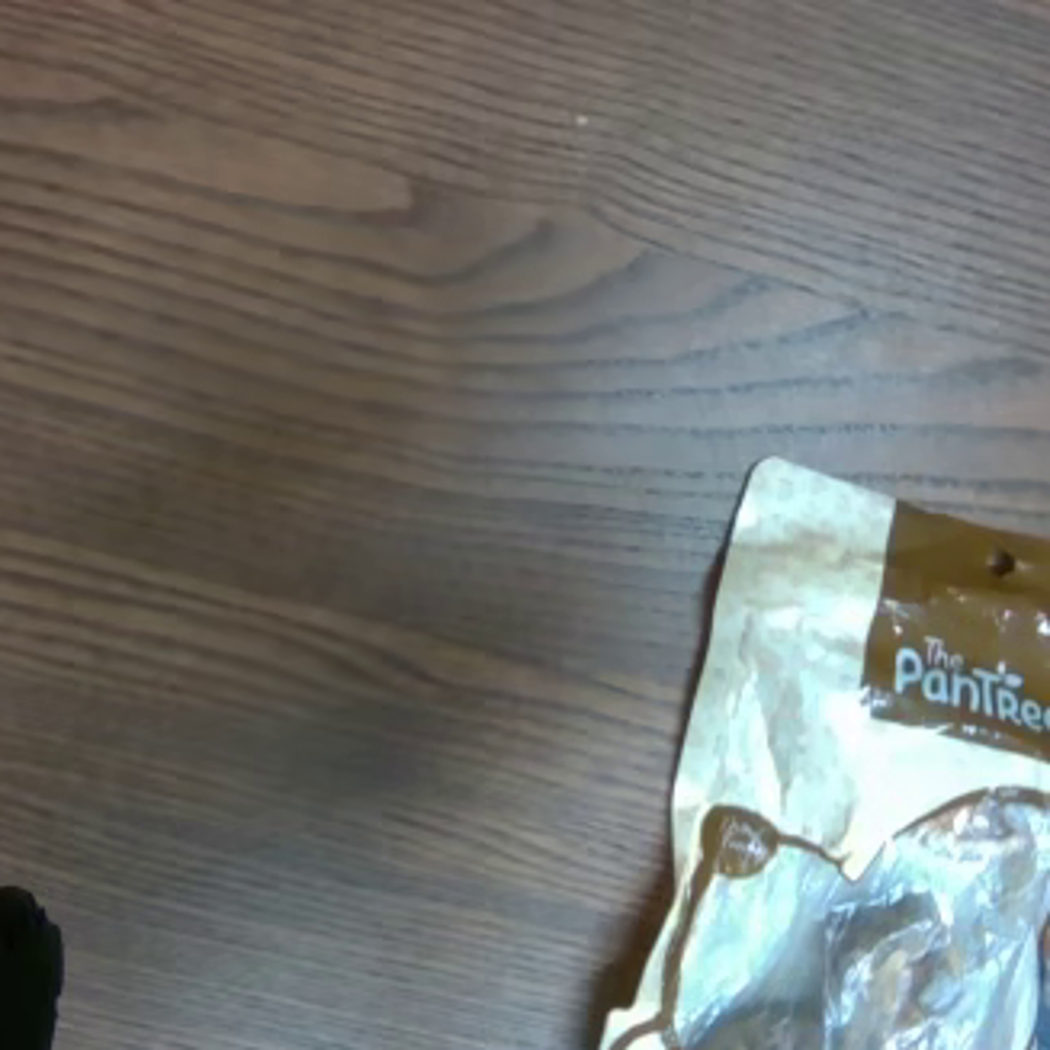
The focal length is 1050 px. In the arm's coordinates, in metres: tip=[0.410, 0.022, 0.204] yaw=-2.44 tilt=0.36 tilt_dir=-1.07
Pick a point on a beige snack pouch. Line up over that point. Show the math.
Beige snack pouch: at (961, 685)
Spot straight below the gripper: (533, 623)
Gap right in the image ≈ 0.118 m
Gap up in the image ≈ -0.015 m
Image right, in the arm's axes = (cos(yaw), sin(yaw)) = (cos(-2.44), sin(-2.44)) = (-0.764, -0.645)
Image up, in the arm's axes = (-sin(yaw), cos(yaw)) = (0.645, -0.764)
Move = gap right · image right + gap up · image up = 0.118 · (-0.764, -0.645) + (-0.015) · (0.645, -0.764) = (-0.100, -0.065) m
New position = tip + move = (0.410, 0.022) + (-0.100, -0.065) = (0.310, -0.043) m
Length of the move = √((-0.100)² + (-0.065)²) = 0.119 m
Lined up before the move (within 0.02 m)? 0.119 ≥ 0.02, so no
